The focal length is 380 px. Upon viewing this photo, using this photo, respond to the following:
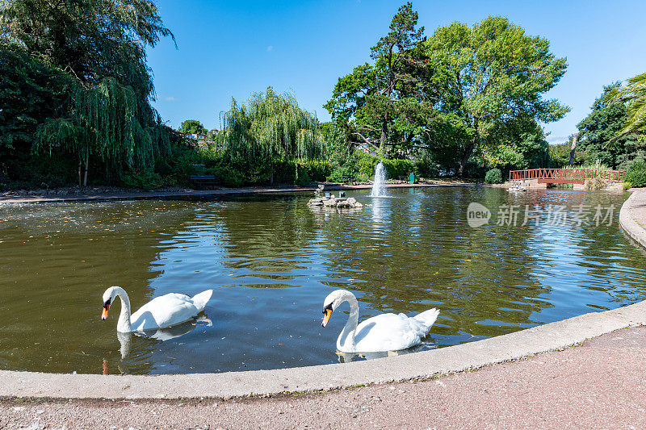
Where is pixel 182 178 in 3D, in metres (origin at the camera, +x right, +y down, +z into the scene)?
(-10.00, -2.59, 26.92)

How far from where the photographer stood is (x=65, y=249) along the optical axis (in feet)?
27.5

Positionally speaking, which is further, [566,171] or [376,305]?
[566,171]

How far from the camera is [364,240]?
32.2 feet

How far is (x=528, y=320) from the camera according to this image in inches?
184

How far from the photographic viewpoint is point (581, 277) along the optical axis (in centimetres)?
657

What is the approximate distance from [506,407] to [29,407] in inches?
127

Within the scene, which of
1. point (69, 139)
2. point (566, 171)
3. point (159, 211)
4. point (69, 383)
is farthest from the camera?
point (566, 171)

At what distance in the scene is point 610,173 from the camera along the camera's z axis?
115ft

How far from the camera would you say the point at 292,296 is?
564 cm

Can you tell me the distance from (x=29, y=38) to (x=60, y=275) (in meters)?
20.7

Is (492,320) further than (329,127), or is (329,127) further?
(329,127)

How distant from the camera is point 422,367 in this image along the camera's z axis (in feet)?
9.99

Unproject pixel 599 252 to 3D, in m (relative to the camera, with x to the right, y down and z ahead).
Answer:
(6.24, 0.84, 8.51)

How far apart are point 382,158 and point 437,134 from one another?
8102mm

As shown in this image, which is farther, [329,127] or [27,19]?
[329,127]

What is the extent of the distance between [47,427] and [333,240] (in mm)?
7794

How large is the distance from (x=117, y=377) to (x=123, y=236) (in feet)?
26.0

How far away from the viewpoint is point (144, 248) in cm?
873

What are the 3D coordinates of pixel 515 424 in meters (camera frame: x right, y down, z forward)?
(1.20, 1.31, 2.36)

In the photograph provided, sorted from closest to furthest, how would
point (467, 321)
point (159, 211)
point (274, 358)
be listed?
point (274, 358) → point (467, 321) → point (159, 211)

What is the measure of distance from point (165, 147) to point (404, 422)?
23419mm

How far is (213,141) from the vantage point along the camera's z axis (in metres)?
30.5
